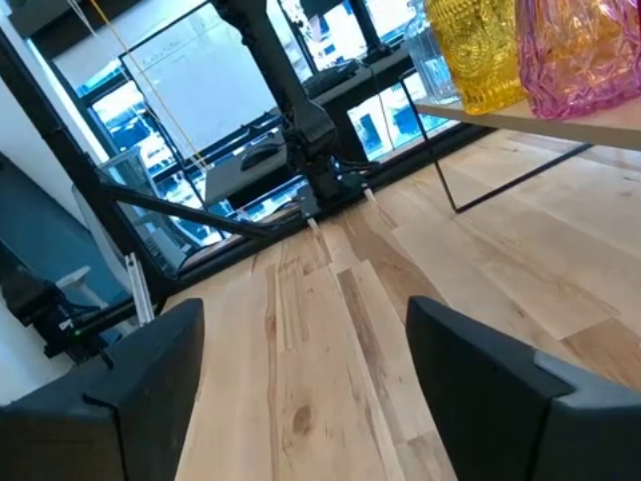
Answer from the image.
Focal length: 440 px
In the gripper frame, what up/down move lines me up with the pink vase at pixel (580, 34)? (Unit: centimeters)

For the arm to point straight at the pink vase at pixel (580, 34), its up/down shift in the tool frame is 7.8 centimeters up.

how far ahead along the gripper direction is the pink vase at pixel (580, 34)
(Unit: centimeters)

The pink vase at pixel (580, 34): 15.0 centimeters.

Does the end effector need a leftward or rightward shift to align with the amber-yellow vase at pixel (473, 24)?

I'm going with right.

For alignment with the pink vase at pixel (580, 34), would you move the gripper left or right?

Right, judging by the image.

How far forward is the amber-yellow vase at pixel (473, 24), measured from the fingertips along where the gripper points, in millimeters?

Roughly 251 millimeters.

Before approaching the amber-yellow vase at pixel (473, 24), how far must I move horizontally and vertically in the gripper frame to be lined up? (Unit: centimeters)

You'd move 13.8 centimeters to the right and 9.3 centimeters up.

